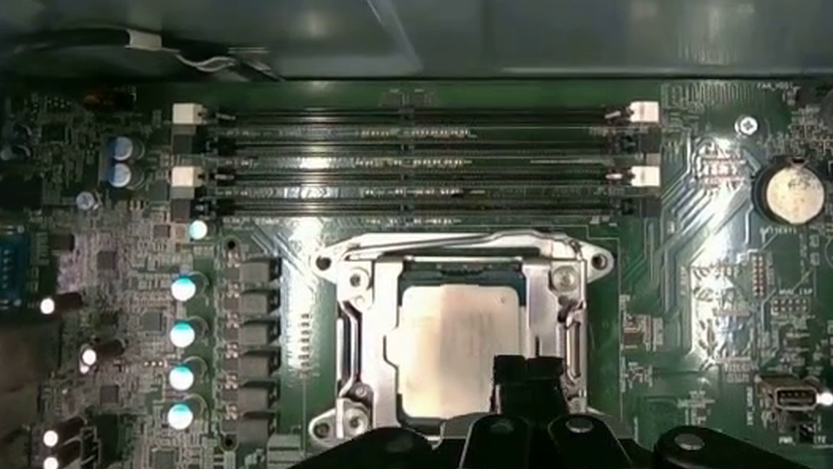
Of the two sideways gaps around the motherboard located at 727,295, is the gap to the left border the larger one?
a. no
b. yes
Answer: b
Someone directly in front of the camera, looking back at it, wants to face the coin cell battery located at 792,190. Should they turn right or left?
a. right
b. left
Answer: b
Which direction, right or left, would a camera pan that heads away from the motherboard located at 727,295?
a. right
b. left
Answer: b
